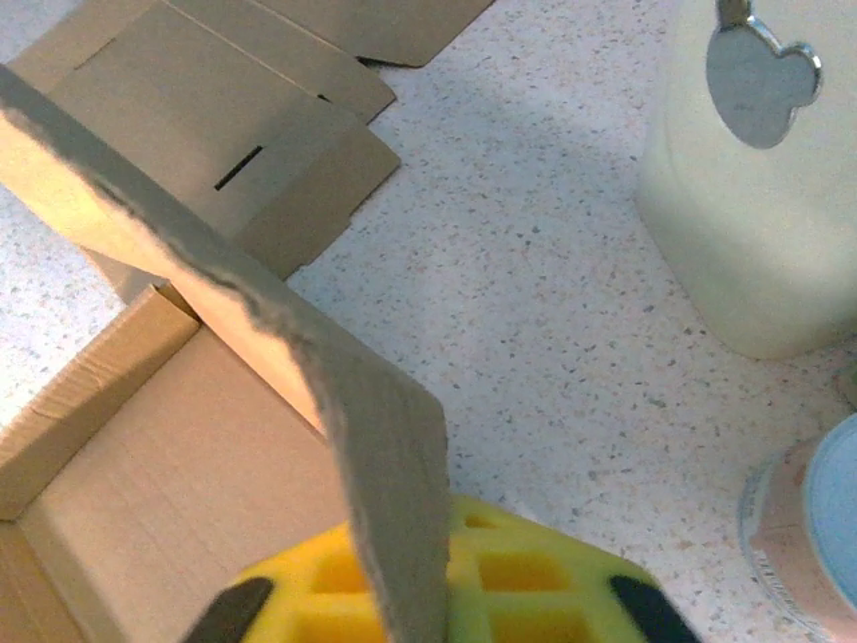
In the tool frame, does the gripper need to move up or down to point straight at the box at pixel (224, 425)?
Go down.
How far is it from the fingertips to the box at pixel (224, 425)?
That's about 19.9 centimetres.
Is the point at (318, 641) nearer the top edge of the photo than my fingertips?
No.
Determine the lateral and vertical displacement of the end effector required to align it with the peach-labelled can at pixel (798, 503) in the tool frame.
Shift 11.3 centimetres right and 4.8 centimetres down.
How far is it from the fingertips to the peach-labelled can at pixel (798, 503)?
That's about 13.4 centimetres.
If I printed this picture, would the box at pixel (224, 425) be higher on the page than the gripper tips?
Yes.
